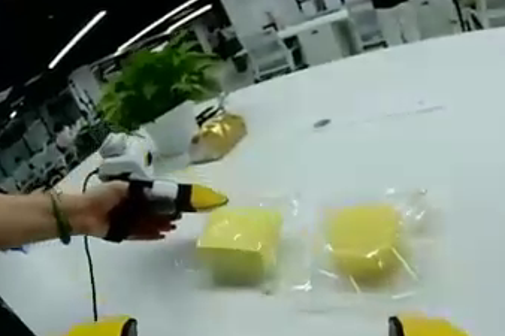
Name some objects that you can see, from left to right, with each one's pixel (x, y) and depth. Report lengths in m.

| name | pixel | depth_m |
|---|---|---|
| green potted plant | [156, 91] | 0.767 |
| yellow sponge | [239, 245] | 0.347 |
| office chair | [269, 57] | 3.410 |
| yellow sponge | [362, 241] | 0.281 |
| office chair | [363, 18] | 2.738 |

